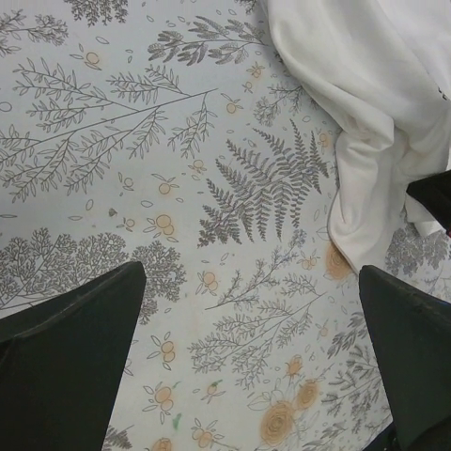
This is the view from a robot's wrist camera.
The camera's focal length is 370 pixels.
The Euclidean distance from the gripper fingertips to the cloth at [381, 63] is 27.1cm.
